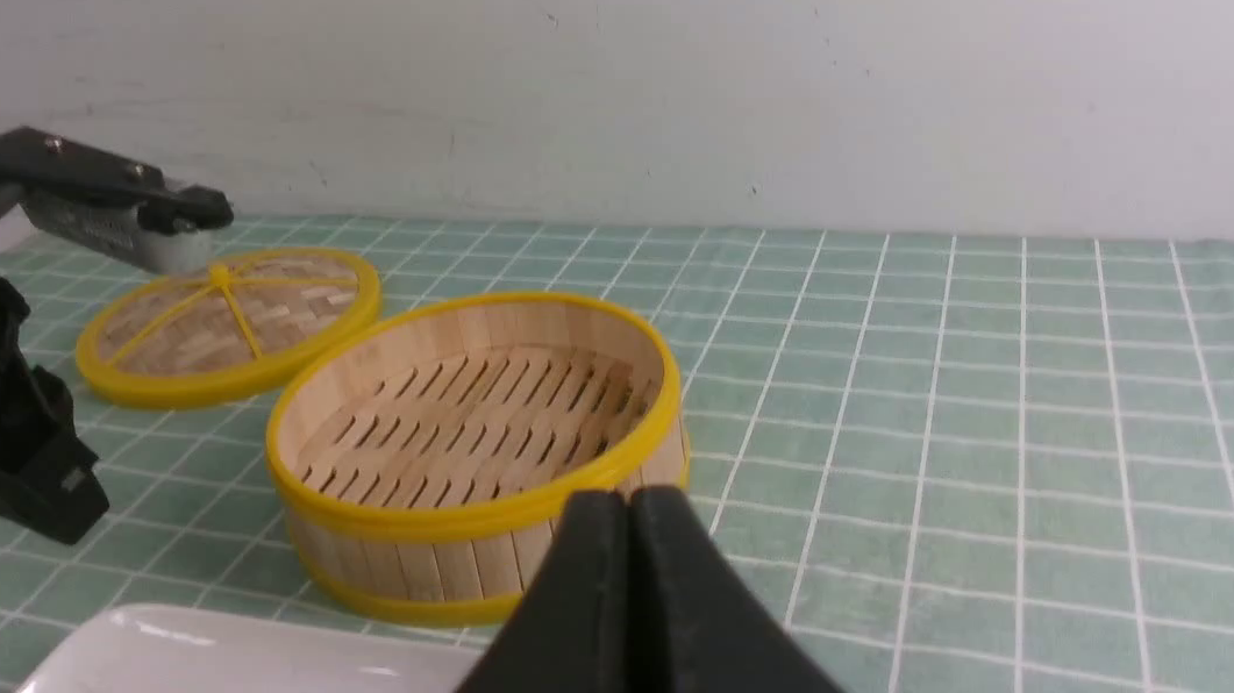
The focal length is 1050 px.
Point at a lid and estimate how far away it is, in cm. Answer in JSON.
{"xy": [205, 340], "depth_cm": 76.1}
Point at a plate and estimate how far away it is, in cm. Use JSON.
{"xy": [148, 648], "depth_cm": 48.9}
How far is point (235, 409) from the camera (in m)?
0.709
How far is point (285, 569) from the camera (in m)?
0.562
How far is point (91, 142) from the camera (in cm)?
111.0
